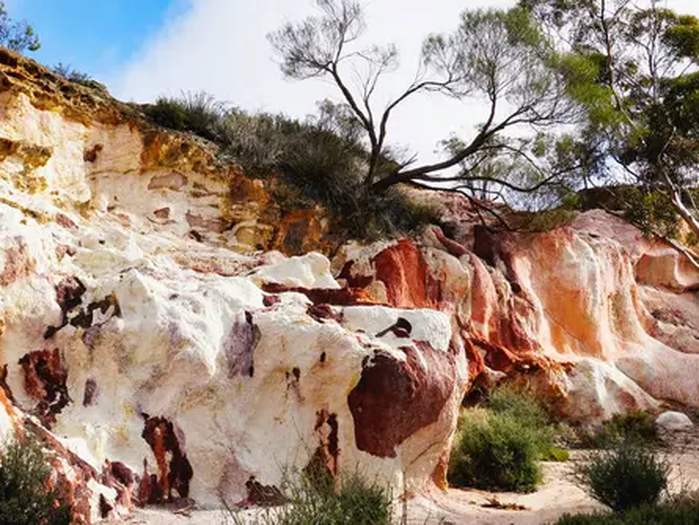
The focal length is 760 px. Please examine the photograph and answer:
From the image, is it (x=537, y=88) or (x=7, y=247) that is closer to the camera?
(x=7, y=247)

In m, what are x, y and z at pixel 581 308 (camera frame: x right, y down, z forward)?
(4.29, 0.86, 14.03)

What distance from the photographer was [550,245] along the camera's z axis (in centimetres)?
1434

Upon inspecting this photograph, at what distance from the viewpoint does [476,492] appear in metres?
7.47

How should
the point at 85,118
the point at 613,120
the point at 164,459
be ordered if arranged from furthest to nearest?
the point at 613,120 > the point at 85,118 > the point at 164,459

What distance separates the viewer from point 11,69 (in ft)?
30.8

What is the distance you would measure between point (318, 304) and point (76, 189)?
3.85m

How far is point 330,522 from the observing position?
3.84m

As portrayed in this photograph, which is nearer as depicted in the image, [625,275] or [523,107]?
[523,107]

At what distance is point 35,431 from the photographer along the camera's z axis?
5049 mm

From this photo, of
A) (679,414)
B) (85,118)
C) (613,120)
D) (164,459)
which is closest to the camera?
(164,459)

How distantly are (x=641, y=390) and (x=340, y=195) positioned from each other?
625 cm

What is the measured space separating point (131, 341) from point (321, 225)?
587 centimetres

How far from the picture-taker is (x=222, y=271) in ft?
27.4

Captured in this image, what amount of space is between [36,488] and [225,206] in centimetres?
680

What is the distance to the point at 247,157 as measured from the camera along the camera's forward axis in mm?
11267

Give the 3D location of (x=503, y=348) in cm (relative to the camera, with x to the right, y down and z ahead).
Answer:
(242, 134, 1194)

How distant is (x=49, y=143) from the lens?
9.34 meters

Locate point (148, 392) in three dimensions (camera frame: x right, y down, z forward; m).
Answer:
(-1.53, 0.99, 5.79)

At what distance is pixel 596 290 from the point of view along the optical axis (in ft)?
47.0

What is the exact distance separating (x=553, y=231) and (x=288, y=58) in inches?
232

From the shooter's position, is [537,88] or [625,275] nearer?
[537,88]

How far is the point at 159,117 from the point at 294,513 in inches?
346
